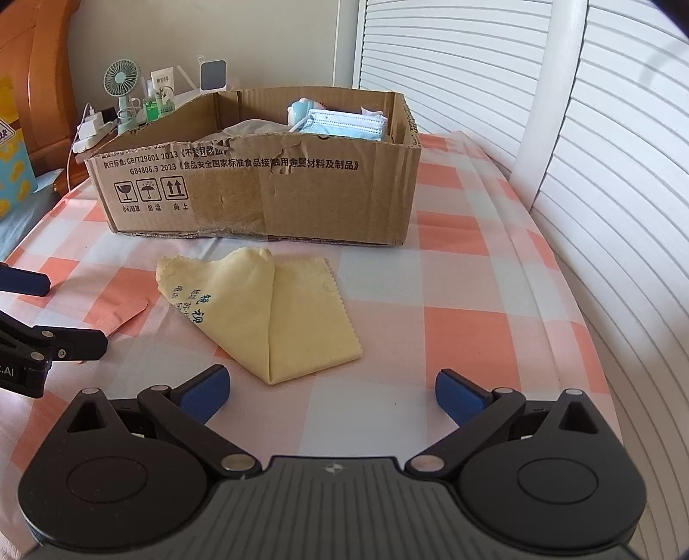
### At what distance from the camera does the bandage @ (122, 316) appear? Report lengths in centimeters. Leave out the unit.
17.4

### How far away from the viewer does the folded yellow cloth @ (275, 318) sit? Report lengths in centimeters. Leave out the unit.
17.6

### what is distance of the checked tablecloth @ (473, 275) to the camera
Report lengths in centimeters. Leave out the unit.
21.1

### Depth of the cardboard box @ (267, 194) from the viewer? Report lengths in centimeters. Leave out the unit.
19.9

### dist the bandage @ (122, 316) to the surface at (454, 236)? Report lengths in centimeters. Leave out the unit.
24.9

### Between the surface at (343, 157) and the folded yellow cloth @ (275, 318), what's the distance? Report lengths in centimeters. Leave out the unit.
10.1

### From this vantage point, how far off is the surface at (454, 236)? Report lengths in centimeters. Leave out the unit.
24.3

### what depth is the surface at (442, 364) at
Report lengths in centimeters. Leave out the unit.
16.2

